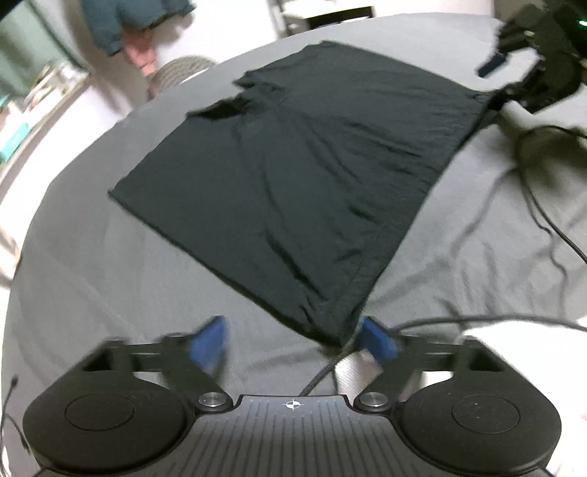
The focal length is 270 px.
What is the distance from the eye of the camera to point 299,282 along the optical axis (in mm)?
162

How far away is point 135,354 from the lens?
80 millimetres

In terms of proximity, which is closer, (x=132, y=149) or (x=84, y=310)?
(x=84, y=310)

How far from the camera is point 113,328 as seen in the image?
17.5 cm

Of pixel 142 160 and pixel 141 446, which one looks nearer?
pixel 141 446

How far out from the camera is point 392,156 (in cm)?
19.1

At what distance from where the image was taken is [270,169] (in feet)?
0.705

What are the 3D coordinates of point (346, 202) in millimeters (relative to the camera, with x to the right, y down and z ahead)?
(36, -36, 182)

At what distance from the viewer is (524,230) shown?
5.39 inches

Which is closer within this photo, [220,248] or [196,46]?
[220,248]

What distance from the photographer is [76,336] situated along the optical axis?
0.181 meters

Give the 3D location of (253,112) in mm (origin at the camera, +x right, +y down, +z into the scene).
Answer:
(-43, -154, 268)

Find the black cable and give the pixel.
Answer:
(550,222)

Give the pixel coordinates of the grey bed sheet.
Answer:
[109,293]

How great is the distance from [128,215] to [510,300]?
1.055ft

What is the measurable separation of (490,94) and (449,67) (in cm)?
7.1

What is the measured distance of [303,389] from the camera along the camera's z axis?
0.437 ft

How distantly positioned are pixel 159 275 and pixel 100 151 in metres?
0.349

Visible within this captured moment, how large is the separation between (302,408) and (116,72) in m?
1.805
